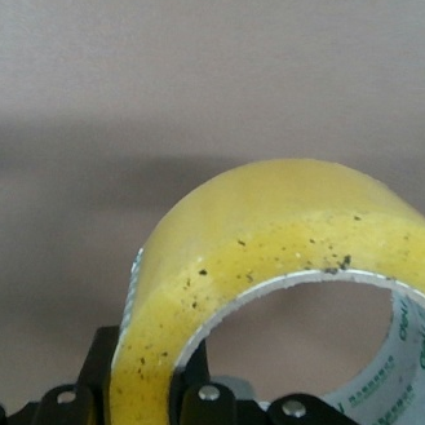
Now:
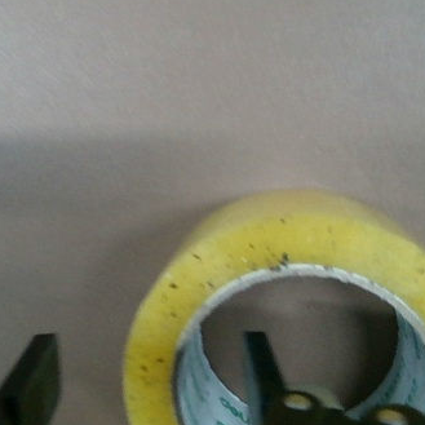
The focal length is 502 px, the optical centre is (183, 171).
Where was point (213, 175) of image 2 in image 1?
[181, 115]
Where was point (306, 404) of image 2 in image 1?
on the gripper
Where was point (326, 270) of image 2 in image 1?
moved
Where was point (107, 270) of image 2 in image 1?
[106, 186]
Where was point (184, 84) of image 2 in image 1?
[158, 50]
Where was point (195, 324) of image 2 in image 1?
moved
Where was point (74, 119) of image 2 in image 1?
[79, 76]
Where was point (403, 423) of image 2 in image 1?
on the gripper
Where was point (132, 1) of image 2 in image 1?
out of view
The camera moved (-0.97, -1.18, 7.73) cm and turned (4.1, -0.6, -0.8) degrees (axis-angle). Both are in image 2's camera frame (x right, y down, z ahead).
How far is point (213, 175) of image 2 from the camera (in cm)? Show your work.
Same point in image 1: (181, 115)
Lens distortion: small
Corrected for the turn = (181, 115) rotated by (-4.1, 0.6, 0.8) degrees = (187, 151)
Parallax in x = 187 - 213 = -26 px
Pixels from centre = 187 - 183 = 4 px
Depth = (focal length × move right - pixels from centre × move ahead) / parallax = (502 × (-0.97) - 4 × 7.73) / (-26) = (-486.94 - 30.92) / (-26) = -517.86 / (-26) = 19.9 cm
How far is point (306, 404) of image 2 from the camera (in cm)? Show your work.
Same point in image 1: it moves with the camera, so can't triangulate
Estimated depth ≈ 11.2 cm
